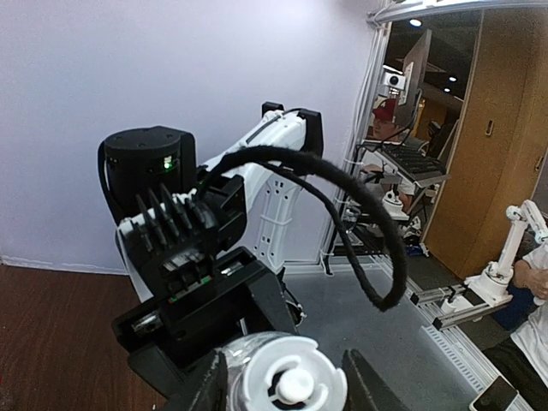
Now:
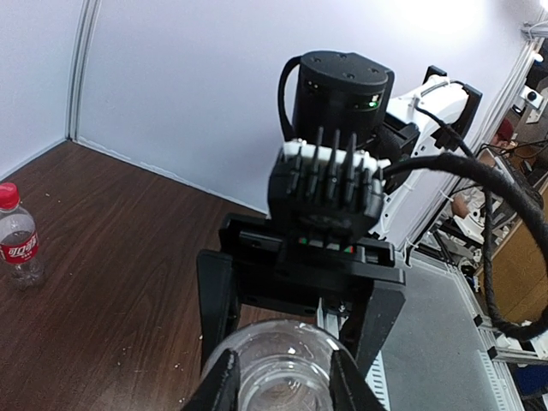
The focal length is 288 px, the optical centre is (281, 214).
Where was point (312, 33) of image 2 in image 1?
[166, 102]
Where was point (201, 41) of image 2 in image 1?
[74, 141]
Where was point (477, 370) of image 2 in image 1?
[426, 345]
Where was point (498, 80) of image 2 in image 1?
[357, 77]
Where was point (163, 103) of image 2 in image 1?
[61, 206]
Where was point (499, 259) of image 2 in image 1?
[438, 219]
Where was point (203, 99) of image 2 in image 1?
[93, 193]
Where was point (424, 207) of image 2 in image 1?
[325, 218]
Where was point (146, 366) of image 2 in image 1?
out of view
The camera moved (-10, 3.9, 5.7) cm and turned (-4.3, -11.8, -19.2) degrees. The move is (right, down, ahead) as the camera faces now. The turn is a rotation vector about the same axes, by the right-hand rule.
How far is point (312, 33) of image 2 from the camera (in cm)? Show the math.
In image 1: (166, 102)
Lens distortion: too large to triangulate
Depth ~ 51.9 cm
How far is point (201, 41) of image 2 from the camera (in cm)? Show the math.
In image 1: (74, 141)
Lens distortion: too large to triangulate
Depth ~ 53.6 cm
